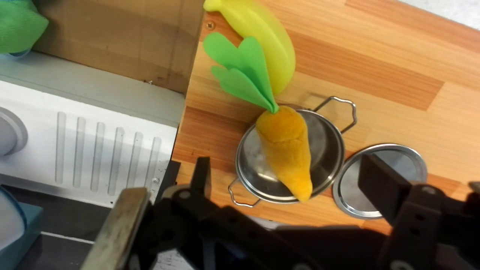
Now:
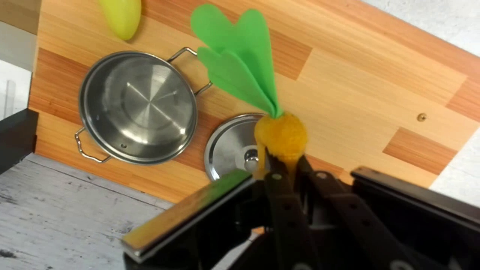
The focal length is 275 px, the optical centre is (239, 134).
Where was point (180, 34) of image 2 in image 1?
[321, 82]
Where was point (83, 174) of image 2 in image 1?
hidden
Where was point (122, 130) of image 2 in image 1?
[260, 171]
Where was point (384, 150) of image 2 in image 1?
out of view
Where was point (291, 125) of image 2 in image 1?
moved
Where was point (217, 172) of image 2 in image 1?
[344, 198]
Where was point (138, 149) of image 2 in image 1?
[279, 189]
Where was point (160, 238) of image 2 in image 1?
on the gripper
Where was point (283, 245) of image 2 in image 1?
on the gripper
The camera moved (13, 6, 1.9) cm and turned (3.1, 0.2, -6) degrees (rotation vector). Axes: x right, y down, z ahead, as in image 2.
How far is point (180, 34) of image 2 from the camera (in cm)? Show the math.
In image 1: (321, 82)
Lens distortion: small
With the camera's turn undone = (321, 82) rotated by (-3.1, -0.2, 6) degrees = (323, 106)
Parallax in x = 323 - 180 = 143 px
Pixels from centre = 323 - 239 = 84 px
Depth = (focal length * move right - pixels from centre * move ahead) / parallax = (275 * 13 - 84 * 1.9) / 143 = (3575 - 159.6) / 143 = 3415.4 / 143 = 23.9 cm
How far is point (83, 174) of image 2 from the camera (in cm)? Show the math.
In image 1: hidden, so can't triangulate
Depth by eye: about 29.0 cm
